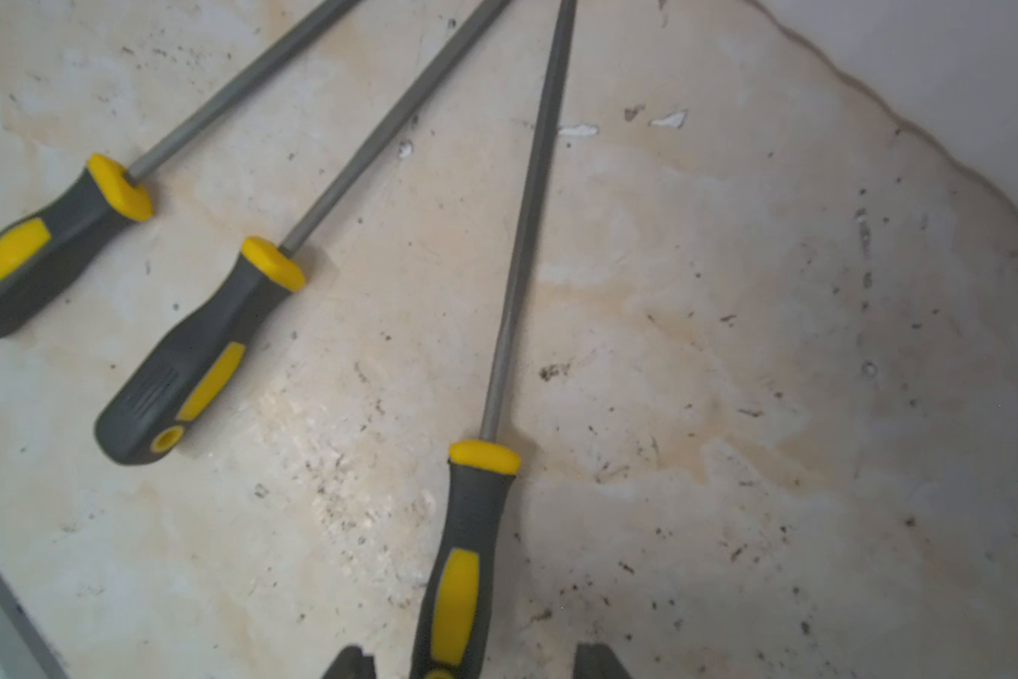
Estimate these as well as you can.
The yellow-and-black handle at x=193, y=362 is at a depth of one hundred eighteen millimetres.
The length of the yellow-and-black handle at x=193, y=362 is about fifty-nine millimetres.
